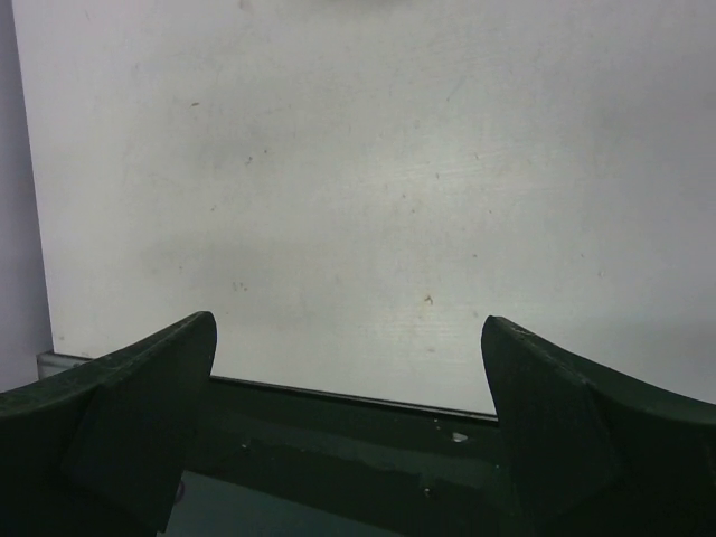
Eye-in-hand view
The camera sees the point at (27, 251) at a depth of 0.76 m.
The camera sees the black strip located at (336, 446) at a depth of 0.49 m.
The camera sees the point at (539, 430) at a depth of 0.10 m.
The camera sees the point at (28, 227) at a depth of 0.76 m.
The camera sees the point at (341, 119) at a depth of 0.45 m.
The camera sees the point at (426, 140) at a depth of 0.41 m.
